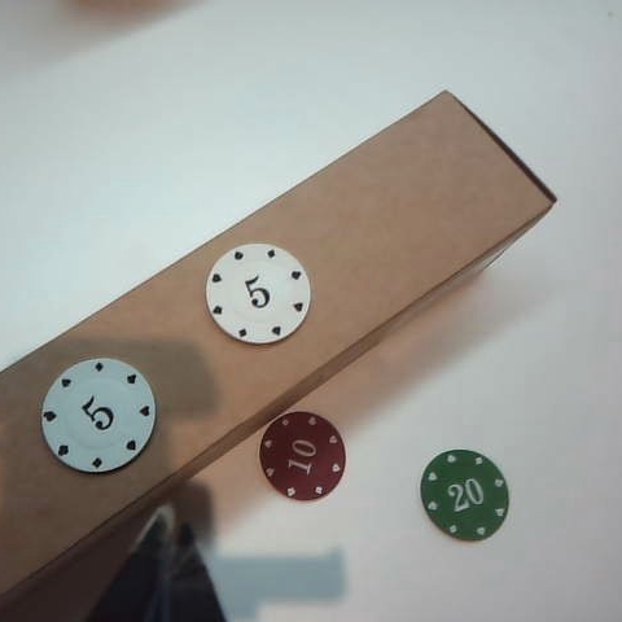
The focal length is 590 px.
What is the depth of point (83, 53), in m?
0.324
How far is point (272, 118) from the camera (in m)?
0.316
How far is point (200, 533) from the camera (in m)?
0.256
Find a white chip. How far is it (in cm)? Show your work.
Location: (100, 407)
Endpoints: (72, 467), (124, 363)
Span in pixels = sqrt((124 - 72)^2 + (467 - 363)^2) = 116 px
Actual span ≈ 3.9 cm
Depth = focal length * actual span / span in pixels = 590 * 3.9 / 116 = 19.8 cm
